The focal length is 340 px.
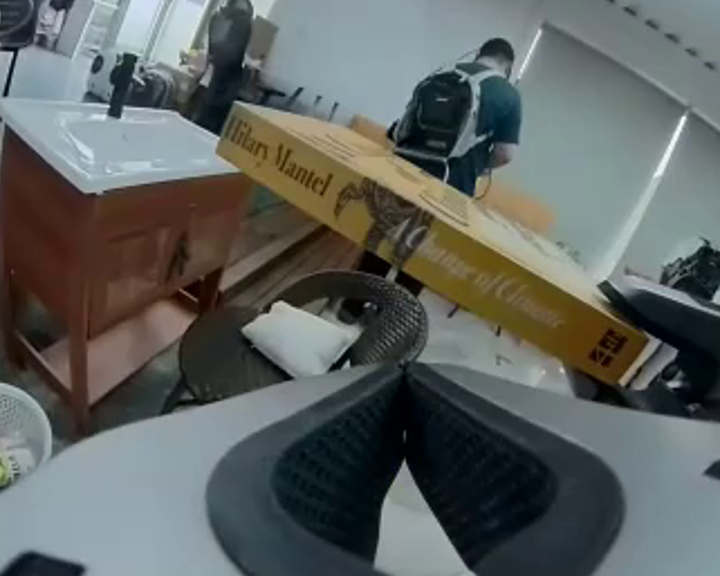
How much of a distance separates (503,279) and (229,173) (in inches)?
38.61

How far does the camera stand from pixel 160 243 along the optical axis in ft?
2.692

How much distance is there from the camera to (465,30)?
7.650ft

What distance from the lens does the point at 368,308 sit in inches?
41.70

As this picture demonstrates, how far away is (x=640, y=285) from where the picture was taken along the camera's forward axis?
15.1cm

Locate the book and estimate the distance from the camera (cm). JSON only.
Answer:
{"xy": [425, 229], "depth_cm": 13.7}

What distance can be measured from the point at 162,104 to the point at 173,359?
2.245 meters

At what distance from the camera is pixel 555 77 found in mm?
2370

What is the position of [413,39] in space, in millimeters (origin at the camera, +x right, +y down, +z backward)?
(446, -2202, -2464)

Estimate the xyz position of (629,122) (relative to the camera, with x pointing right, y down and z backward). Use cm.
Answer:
(255.0, -144.5, -234.8)

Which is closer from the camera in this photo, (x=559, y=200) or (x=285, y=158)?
(x=285, y=158)

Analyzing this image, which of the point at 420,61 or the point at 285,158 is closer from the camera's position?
the point at 285,158

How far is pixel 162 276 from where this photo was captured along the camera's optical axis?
2.963ft

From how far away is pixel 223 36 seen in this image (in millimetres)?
1905

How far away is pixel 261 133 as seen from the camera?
131 millimetres

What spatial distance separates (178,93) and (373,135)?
5.709 feet

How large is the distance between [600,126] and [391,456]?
139.62 inches

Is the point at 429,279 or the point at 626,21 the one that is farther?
the point at 626,21
